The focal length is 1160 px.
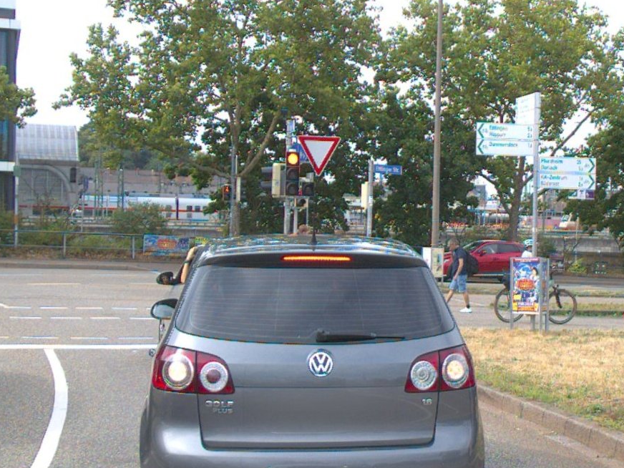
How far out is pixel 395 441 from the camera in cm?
537

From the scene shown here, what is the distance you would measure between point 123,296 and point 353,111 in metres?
19.6

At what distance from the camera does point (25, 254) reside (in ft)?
140

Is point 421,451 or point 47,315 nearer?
point 421,451

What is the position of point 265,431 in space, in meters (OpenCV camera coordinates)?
(-0.21, 0.86, 5.31)

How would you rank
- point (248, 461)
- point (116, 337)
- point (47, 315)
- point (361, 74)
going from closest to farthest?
point (248, 461)
point (116, 337)
point (47, 315)
point (361, 74)

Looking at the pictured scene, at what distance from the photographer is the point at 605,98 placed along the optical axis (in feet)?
150

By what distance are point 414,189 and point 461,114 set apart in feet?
16.2

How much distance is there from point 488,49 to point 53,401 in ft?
117

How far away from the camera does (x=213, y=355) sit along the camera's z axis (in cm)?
536

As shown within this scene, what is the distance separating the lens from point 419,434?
540 cm

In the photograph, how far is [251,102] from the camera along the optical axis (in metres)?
45.3

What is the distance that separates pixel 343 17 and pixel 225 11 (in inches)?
182

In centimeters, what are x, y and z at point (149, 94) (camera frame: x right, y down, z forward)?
(-595, -493, 4347)

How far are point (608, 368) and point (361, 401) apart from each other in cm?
797

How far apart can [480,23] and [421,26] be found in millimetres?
2451

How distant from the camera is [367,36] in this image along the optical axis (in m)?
42.3

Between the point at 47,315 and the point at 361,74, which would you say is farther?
the point at 361,74

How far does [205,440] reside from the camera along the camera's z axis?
5.33 meters

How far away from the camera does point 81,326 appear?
19.8 meters

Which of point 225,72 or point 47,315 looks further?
point 225,72

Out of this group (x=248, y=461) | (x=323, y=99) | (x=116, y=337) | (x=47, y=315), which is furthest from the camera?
(x=323, y=99)

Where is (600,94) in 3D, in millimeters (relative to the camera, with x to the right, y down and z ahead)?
(11479, -5322, 45403)
